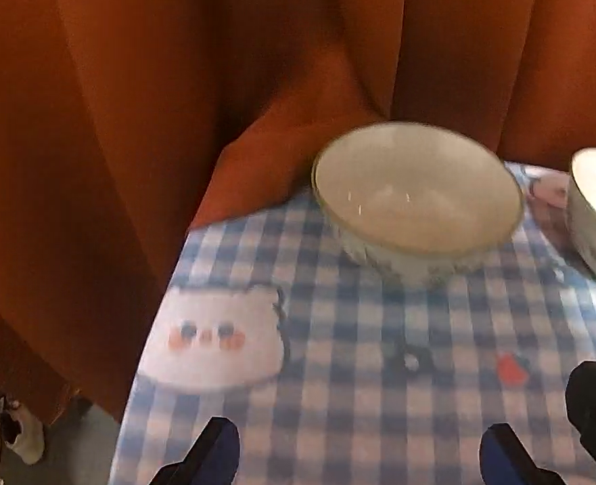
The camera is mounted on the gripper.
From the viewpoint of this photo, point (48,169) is 0.325m away.
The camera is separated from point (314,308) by 0.262m.
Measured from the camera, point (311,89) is 0.341m away.
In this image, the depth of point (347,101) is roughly 0.301m.
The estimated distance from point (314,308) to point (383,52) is 0.178m.
